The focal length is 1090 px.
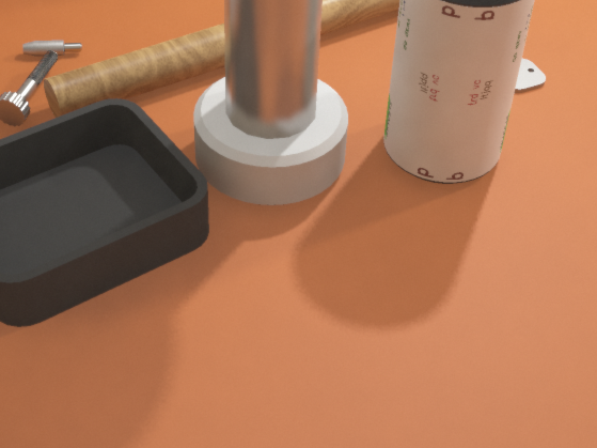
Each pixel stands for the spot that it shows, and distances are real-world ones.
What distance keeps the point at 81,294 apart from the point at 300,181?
0.418 ft

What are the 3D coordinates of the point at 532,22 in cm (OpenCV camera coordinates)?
(15.2, -13.1, 70.9)

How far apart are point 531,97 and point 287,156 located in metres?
0.179

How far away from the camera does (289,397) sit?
49.4 centimetres

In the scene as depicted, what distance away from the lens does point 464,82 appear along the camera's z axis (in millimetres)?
543

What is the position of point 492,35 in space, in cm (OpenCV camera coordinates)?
(9.4, -9.1, 52.5)

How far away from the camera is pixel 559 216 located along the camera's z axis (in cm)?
58.3

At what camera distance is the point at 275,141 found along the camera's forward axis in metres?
0.564

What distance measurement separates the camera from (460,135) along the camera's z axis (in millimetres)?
568

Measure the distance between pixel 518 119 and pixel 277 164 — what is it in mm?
165

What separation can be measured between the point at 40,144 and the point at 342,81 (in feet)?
0.619

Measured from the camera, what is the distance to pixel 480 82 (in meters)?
0.544

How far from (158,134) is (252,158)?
0.176 ft

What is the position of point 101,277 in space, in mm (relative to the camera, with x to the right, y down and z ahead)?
(-95, 26, 526)

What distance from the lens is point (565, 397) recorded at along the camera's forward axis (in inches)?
19.66

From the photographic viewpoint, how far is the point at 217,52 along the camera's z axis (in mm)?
644

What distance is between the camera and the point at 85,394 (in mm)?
491

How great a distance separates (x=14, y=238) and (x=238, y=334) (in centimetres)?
12.9
